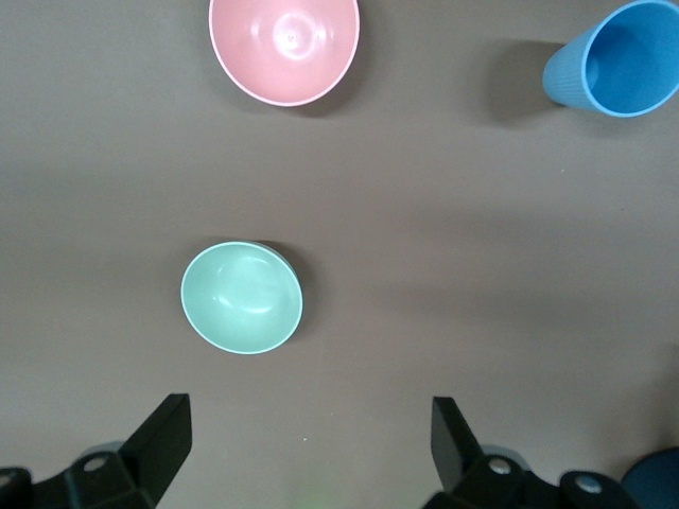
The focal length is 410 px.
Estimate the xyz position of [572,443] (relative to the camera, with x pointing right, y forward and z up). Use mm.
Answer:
(314, 554, -256)

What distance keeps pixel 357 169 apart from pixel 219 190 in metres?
0.159

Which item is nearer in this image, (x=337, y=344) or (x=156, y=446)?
(x=156, y=446)

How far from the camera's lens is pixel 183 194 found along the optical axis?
1.545 feet

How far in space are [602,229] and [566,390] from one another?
216 millimetres

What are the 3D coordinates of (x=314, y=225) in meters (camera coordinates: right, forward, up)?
(-0.032, 0.476, 0.036)

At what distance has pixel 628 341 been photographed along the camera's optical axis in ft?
1.653

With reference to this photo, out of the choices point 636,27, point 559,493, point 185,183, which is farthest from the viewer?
point 185,183

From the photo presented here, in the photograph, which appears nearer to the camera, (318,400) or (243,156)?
(243,156)

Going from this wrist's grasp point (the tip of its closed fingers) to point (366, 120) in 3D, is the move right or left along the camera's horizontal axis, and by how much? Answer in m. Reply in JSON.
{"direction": "right", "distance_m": 0.037}

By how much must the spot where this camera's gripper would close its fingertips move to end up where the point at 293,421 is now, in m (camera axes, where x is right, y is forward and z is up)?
(-0.056, 0.400, -0.168)

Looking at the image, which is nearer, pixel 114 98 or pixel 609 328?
pixel 114 98

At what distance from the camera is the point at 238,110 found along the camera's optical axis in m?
0.440

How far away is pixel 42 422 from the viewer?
0.583 m

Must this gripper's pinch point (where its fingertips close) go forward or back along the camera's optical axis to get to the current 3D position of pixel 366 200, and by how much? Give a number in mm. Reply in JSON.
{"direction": "forward", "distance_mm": 300}

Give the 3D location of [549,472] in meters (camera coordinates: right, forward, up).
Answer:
(0.291, 0.572, -0.304)

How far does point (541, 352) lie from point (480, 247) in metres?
0.164

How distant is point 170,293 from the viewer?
0.512 m

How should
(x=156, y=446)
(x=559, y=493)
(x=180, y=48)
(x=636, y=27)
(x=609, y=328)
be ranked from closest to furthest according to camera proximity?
(x=559, y=493) → (x=156, y=446) → (x=636, y=27) → (x=180, y=48) → (x=609, y=328)

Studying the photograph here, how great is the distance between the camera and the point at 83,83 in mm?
437

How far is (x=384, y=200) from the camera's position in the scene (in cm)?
46.3

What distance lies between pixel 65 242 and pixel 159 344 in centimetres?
16.9

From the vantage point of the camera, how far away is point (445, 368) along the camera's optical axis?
20.74 inches

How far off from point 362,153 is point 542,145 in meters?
0.193

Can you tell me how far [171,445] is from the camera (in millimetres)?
133

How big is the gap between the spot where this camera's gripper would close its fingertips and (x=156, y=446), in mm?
61

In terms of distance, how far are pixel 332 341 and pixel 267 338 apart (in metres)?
0.085
